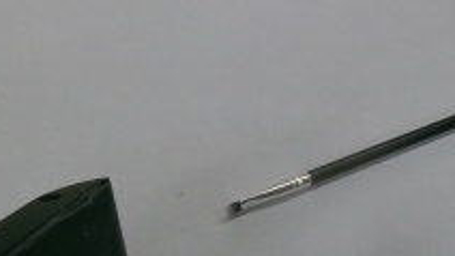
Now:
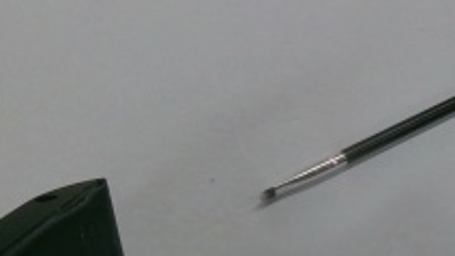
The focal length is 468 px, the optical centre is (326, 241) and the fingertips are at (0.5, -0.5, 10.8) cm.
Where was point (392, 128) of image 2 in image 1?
[357, 154]
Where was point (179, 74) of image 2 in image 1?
[157, 95]
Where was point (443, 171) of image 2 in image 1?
[403, 195]
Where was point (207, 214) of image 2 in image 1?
[173, 223]
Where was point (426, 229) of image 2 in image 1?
[386, 248]
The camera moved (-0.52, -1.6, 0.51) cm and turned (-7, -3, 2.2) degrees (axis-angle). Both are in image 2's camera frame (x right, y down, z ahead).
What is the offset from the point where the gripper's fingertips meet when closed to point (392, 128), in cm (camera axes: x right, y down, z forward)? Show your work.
Match in image 1: (357, 154)
Lens distortion: small
Corrected for the turn = (357, 154) rotated by (7, 3, -2.2) degrees = (378, 91)
Parallax in y = 91 - 128 = -37 px
Pixels from centre = 91 - 241 = -150 px
Depth = (focal length * move down - pixels from centre * move ahead) / parallax = (468 * (-1.6) - (-150) * 0.51) / (-37) = (-748.8 - (-76.5)) / (-37) = -672.3 / (-37) = 18.2 cm
Right of the camera = (x - centre x) * depth / focal length = (392 - 326) * 18.2 / 468 = 2.6 cm
Down from the camera = (y - centre y) * depth / focal length = (128 - 241) * 18.2 / 468 = -4.4 cm
From the fingertips = (right, down, depth) - fingertips = (2.6, -4.4, 18.2) - (0.5, -0.5, 10.8) = (2.1, -3.9, 7.4) cm
Would the fingertips close on that exact spot? no
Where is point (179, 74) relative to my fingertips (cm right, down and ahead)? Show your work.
Match in image 1: (157, 95)
Lens distortion: small
Corrected for the turn = (157, 95) rotated by (7, 3, -2.2) degrees = (170, 39)
Parallax in y = 39 - 74 = -35 px
Pixels from centre = 39 - 241 = -202 px
Depth = (focal length * move down - pixels from centre * move ahead) / parallax = (468 * (-1.6) - (-202) * 0.51) / (-35) = (-748.8 - (-103.02)) / (-35) = -645.78 / (-35) = 18.5 cm
Right of the camera = (x - centre x) * depth / focal length = (179 - 326) * 18.5 / 468 = -5.8 cm
Down from the camera = (y - centre y) * depth / focal length = (74 - 241) * 18.5 / 468 = -6.6 cm
From the fingertips = (right, down, depth) - fingertips = (-5.8, -6.6, 18.5) - (0.5, -0.5, 10.8) = (-6.3, -6.1, 7.7) cm
Would the fingertips close on that exact spot? no
